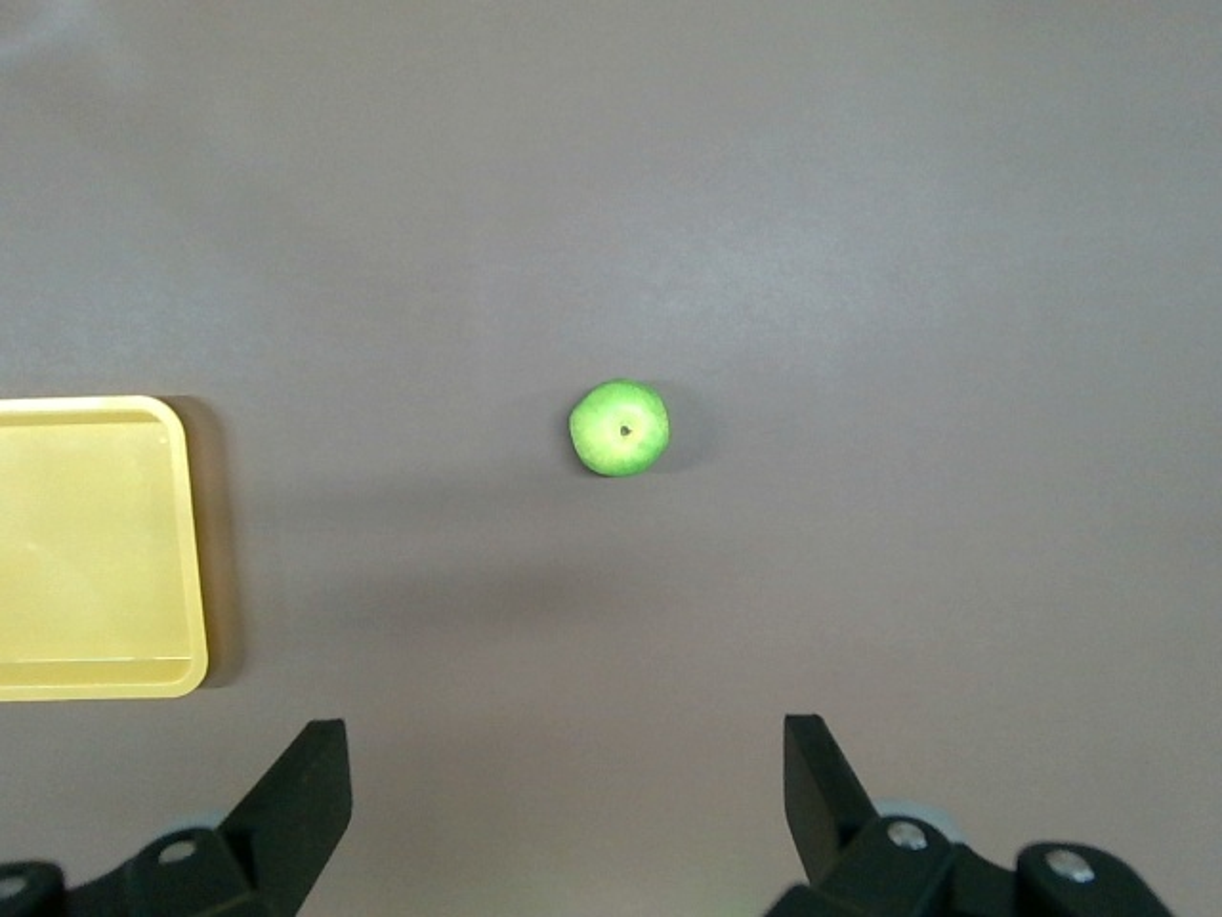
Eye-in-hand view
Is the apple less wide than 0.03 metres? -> no
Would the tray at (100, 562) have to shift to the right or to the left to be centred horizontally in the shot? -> right
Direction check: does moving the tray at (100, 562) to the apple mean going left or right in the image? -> right
